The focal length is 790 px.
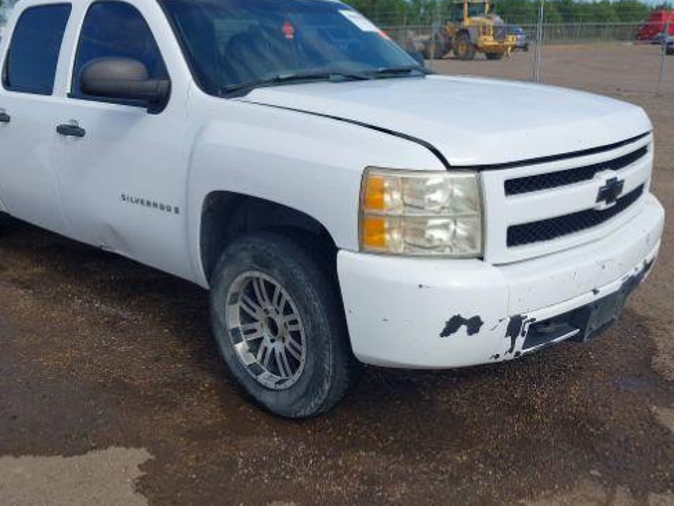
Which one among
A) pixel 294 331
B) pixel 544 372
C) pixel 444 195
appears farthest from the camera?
pixel 544 372

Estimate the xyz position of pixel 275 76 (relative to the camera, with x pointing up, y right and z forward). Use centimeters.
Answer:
(85, -30, 379)

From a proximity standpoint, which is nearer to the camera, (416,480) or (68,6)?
(416,480)

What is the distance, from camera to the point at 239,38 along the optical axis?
12.9 feet

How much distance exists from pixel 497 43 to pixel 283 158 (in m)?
36.9

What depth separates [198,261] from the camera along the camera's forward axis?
373 centimetres

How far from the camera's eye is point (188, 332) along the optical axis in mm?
4506

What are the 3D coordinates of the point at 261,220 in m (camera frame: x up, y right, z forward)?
(0.15, -0.34, 3.61)

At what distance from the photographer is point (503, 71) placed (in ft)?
98.3

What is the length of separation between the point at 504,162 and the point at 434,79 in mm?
1523

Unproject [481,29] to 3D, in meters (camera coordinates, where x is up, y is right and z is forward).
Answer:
(10.60, 6.85, 37.81)

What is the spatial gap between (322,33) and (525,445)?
2381mm

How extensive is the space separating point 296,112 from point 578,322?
1.40 metres

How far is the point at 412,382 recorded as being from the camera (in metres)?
3.90

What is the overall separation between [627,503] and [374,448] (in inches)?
38.3

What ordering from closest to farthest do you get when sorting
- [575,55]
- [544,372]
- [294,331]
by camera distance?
[294,331]
[544,372]
[575,55]

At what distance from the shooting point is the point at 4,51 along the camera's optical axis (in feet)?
16.6

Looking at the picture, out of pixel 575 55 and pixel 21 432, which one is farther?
pixel 575 55

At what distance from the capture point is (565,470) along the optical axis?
3.17 metres

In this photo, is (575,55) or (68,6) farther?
(575,55)

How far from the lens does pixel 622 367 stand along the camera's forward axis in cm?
410

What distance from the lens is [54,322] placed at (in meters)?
4.63

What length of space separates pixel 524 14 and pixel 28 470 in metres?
60.4
